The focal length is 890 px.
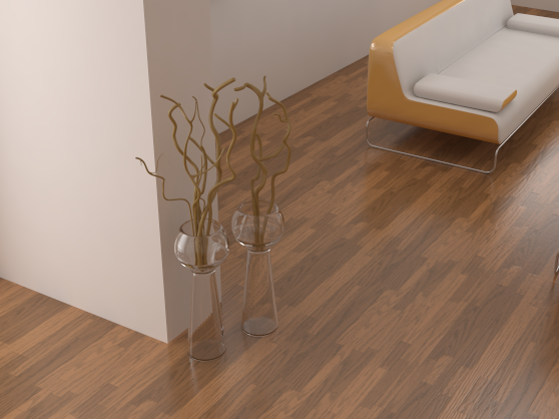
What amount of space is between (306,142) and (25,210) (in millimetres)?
2045

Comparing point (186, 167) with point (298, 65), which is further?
point (298, 65)

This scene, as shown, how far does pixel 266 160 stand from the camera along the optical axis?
16.7ft

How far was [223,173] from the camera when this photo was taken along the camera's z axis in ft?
16.2

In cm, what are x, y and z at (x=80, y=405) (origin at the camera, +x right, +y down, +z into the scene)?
(-70, 69, 322)

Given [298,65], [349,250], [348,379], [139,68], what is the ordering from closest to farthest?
[139,68], [348,379], [349,250], [298,65]

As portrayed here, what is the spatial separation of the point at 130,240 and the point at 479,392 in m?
1.42

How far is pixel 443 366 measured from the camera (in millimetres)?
3380

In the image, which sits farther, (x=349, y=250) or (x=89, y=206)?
(x=349, y=250)

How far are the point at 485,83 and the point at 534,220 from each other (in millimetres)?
970

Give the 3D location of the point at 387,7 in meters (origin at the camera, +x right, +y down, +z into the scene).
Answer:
(0.85, -1.60, 6.96)

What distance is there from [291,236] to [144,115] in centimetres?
137

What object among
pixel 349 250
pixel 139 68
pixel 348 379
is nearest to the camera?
pixel 139 68

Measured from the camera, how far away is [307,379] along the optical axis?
10.9 ft

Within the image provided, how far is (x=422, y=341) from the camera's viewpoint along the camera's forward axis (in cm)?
353

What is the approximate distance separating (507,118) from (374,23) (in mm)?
2244

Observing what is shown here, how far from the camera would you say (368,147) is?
5.25 meters

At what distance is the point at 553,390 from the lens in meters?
3.24

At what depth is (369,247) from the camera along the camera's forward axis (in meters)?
4.20

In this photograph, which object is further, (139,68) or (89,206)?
(89,206)

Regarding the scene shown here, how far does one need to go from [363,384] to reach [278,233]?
0.64 metres

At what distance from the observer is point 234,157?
16.8 ft

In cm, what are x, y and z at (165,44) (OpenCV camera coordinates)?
(-39, -56, 307)
